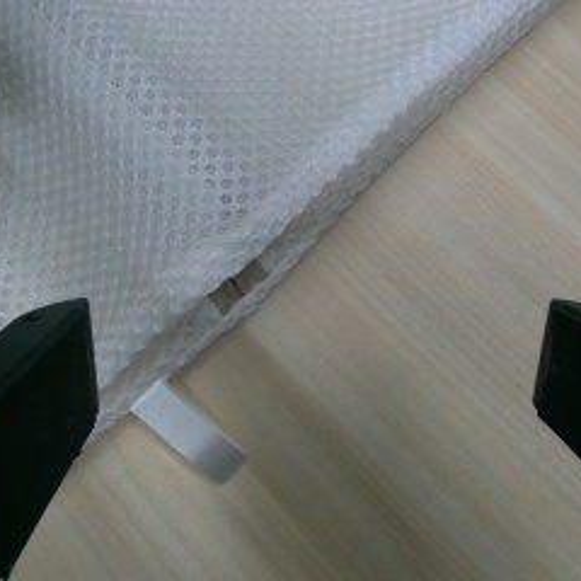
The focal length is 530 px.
[INFO] the small white tag at (x=182, y=427) breadth: 0.5 in
[INFO] the small white tag at (x=182, y=427) measured length: 1.2 in
[INFO] the small white tag at (x=182, y=427) depth from viewpoint: 5.4 in
